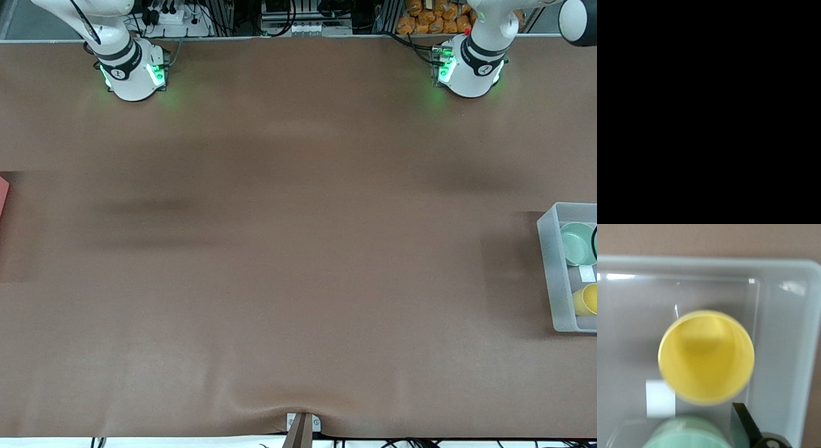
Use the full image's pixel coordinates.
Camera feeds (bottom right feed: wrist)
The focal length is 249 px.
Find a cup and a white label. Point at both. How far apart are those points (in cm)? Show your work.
Cup: at (706, 357), depth ≈ 27.5 cm
White label: at (660, 398), depth ≈ 30.8 cm
Offset across the image ≈ 7.6 cm
Depth offset = 30.8 - 27.5 = 3.3 cm
Straight-line distance = sqrt(offset across the image^2 + depth offset^2) = sqrt(7.6^2 + 3.3^2) = 8.3 cm
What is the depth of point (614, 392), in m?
0.31
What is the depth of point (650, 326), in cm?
28.9
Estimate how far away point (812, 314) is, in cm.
18.2
